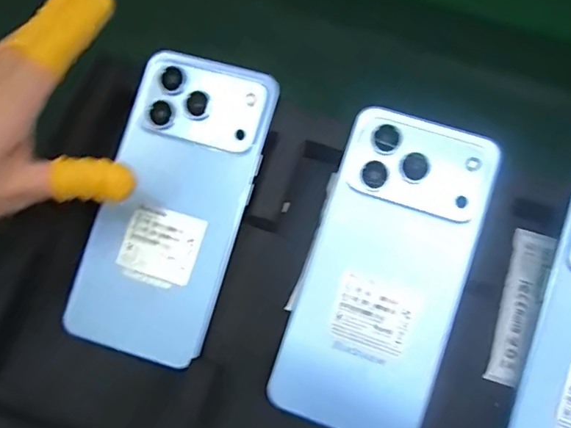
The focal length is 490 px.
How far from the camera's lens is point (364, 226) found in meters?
0.25

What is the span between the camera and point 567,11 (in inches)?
17.31

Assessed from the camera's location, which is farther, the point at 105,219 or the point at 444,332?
the point at 105,219

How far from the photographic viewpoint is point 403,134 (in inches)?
10.08

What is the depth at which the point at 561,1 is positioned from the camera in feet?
1.45

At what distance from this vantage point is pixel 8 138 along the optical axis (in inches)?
8.62

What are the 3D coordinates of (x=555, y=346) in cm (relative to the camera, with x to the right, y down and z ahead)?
(13.0, 6.4, 23.6)

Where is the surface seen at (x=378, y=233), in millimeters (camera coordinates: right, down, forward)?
(48, 10, 252)

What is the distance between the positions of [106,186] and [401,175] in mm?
146

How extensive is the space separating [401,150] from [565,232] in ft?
0.30

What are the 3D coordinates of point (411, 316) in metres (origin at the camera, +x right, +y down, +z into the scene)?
(0.063, 0.051, 0.244)

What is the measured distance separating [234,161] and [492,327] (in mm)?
164

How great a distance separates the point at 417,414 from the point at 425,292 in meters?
0.06

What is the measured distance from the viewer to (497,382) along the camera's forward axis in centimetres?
25.2

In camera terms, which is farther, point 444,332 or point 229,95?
point 229,95

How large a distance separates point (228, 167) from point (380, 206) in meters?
0.08

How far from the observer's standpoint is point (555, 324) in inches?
9.35

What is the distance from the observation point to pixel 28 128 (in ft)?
0.75

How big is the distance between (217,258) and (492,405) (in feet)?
0.53

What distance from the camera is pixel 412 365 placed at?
24.1cm
